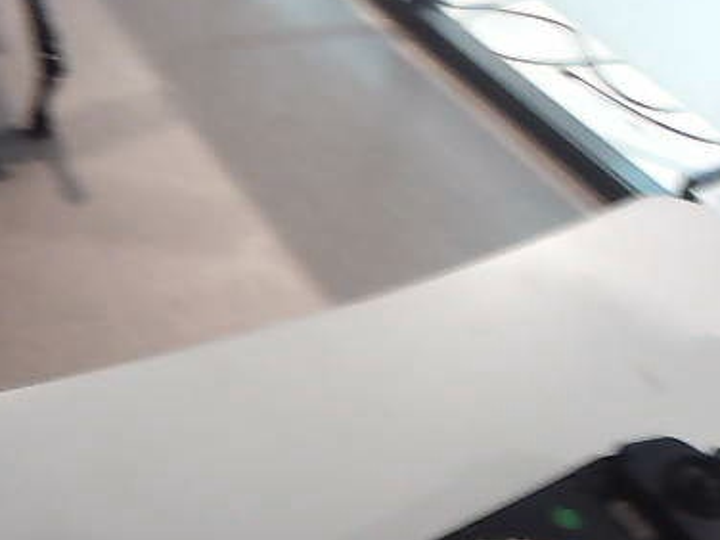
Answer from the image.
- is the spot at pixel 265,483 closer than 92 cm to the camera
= yes
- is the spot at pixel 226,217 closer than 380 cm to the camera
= yes
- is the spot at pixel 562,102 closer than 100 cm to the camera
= no
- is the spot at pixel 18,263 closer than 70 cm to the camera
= no
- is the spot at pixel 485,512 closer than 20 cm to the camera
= no
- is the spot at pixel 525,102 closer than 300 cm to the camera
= yes
